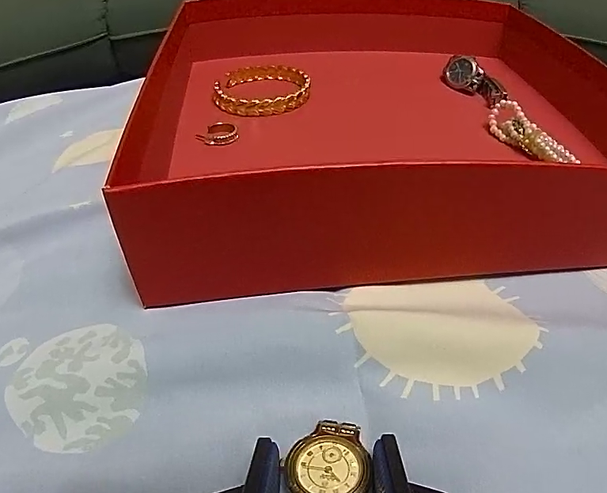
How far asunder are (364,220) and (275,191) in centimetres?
2.9

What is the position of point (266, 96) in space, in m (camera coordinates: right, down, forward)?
(-0.022, -0.089, 0.281)

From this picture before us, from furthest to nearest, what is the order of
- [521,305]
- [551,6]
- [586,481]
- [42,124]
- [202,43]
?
[551,6]
[202,43]
[42,124]
[521,305]
[586,481]

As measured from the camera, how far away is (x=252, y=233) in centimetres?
14.4

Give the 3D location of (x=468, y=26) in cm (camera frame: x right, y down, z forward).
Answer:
(12.1, -17.3, 33.5)

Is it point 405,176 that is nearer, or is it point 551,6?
point 405,176

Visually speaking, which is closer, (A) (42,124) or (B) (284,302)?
(B) (284,302)

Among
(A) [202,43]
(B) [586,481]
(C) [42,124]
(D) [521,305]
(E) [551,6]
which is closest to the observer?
(B) [586,481]

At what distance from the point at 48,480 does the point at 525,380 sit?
147mm

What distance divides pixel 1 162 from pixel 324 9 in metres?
0.233

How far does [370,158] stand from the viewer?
23.2 cm

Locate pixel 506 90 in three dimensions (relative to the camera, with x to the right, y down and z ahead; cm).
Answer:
(13.4, -11.1, 30.4)

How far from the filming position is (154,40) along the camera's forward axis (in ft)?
2.453

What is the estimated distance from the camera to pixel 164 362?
14.5 cm

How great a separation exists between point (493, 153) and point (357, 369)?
0.152 metres

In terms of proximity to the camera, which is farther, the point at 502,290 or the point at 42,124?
the point at 42,124

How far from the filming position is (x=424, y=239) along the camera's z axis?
0.505ft

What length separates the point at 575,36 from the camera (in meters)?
0.746

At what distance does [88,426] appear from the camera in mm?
129

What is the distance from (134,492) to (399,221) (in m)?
0.110

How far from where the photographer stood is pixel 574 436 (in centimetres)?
12.1

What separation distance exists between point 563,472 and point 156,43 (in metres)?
0.820

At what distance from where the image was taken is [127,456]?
0.402 feet
